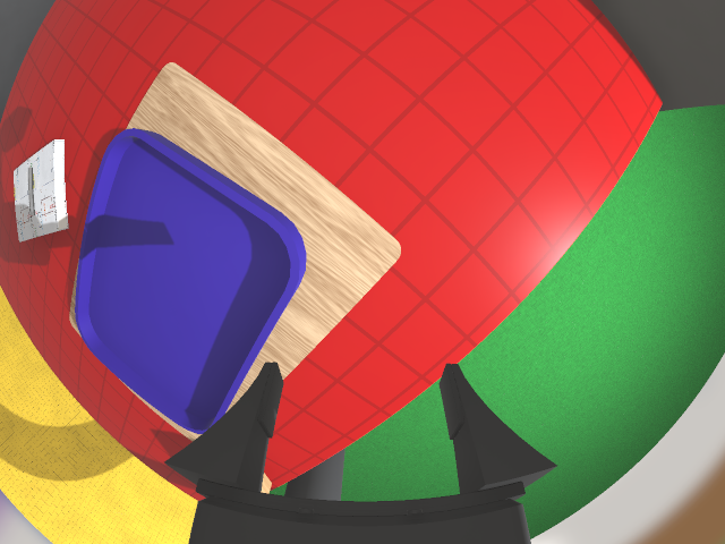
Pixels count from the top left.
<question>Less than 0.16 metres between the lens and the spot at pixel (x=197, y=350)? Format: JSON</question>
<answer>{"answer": false}</answer>
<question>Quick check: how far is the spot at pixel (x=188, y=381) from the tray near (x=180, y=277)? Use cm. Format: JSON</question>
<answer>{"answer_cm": 12.9}</answer>
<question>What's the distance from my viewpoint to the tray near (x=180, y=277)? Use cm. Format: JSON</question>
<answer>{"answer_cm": 23.6}</answer>
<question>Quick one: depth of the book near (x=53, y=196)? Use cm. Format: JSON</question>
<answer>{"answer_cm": 19.7}</answer>
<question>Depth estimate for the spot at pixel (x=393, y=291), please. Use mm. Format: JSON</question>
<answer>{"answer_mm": 240}</answer>
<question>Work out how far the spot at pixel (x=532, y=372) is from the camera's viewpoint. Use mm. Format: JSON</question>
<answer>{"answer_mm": 1295}</answer>
